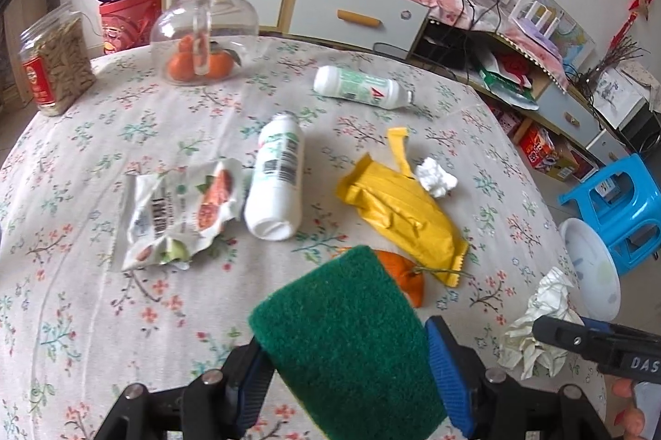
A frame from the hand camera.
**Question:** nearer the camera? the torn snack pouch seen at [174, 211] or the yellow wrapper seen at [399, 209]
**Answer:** the torn snack pouch

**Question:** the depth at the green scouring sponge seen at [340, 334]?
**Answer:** around 98 millimeters

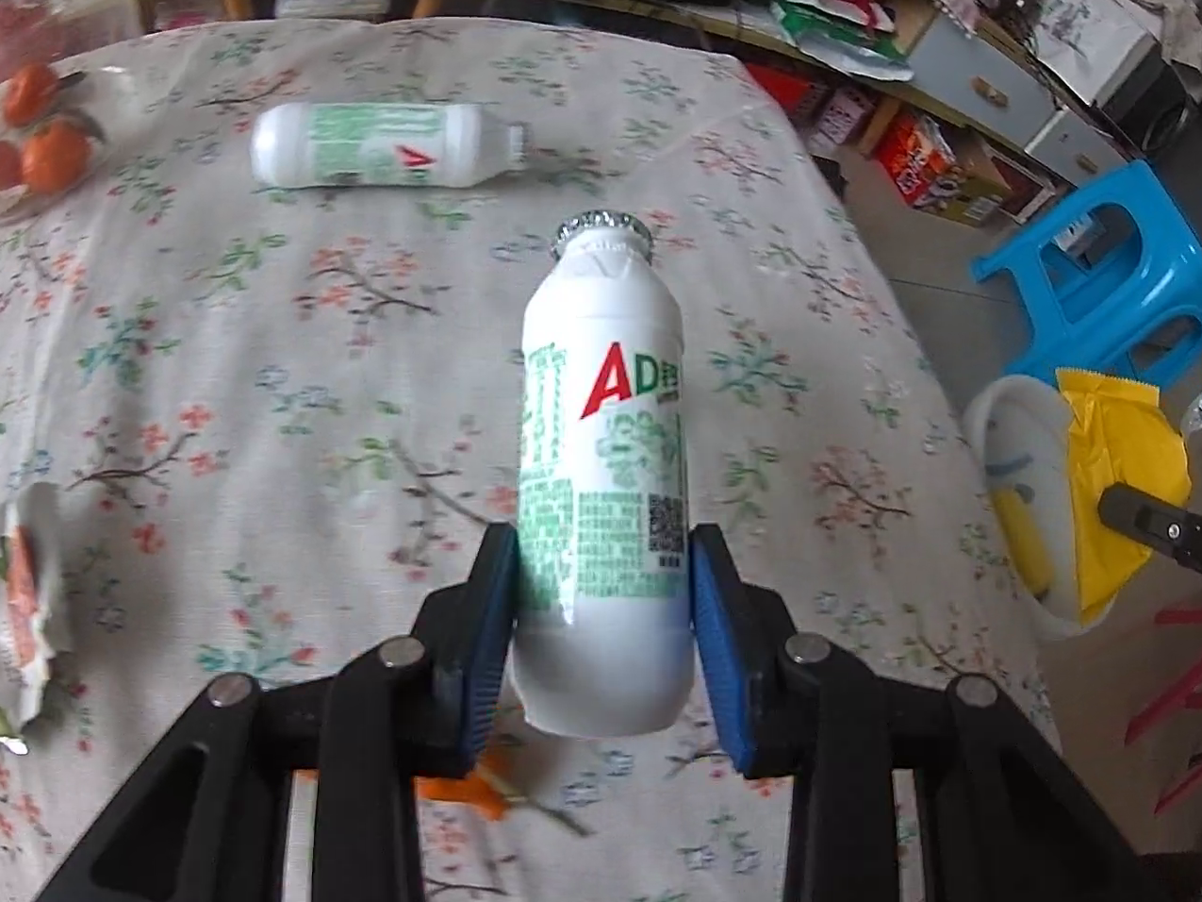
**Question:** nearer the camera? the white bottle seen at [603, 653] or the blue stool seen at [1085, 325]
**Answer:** the white bottle

